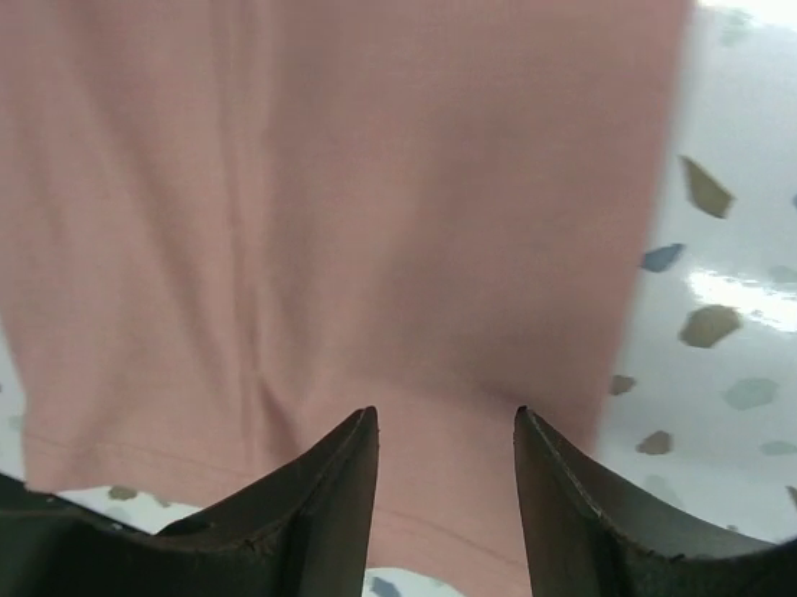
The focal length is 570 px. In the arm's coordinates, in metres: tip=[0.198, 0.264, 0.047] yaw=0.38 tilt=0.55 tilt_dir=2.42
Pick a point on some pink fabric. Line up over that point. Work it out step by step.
Pink fabric: at (270, 217)
Where the gripper would land: (476, 368)
Error right in the picture ≈ -0.066 m
Error up in the picture ≈ 0.046 m
Picture right, in the arm's axes = (cos(yaw), sin(yaw)) = (cos(0.38), sin(0.38)) = (0.929, 0.371)
Picture up, in the arm's axes = (-sin(yaw), cos(yaw)) = (-0.371, 0.929)
Move = error right × picture right + error up × picture up = -0.066 × (0.929, 0.371) + 0.046 × (-0.371, 0.929) = (-0.078, 0.018) m
Goal = tip + move = (0.198, 0.264) + (-0.078, 0.018) = (0.120, 0.282) m
Distance to move = √((-0.078)² + 0.018²) = 0.080 m
Lined up before moving (within 0.02 m)? 0.080 ≥ 0.02, so no
